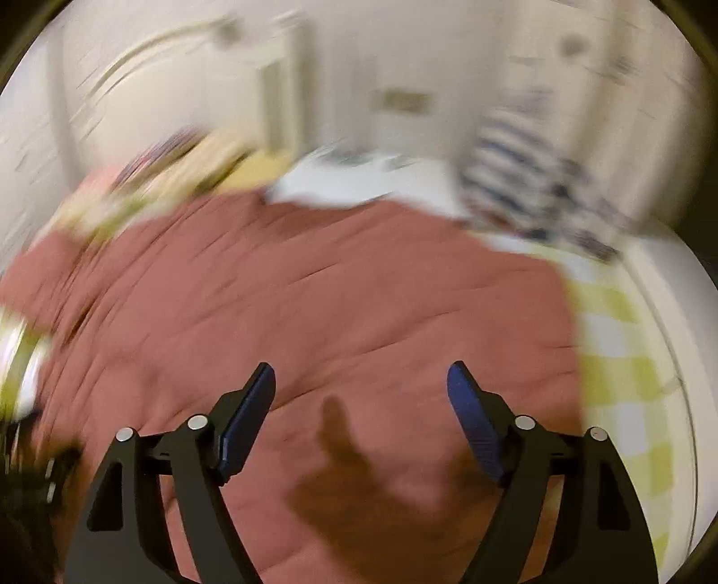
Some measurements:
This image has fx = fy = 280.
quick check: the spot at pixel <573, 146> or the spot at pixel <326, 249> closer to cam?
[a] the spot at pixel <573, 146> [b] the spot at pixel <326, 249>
b
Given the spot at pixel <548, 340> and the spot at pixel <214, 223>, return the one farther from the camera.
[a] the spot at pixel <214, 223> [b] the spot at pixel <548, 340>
a
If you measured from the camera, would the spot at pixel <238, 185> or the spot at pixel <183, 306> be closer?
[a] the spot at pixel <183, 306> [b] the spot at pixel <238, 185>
a
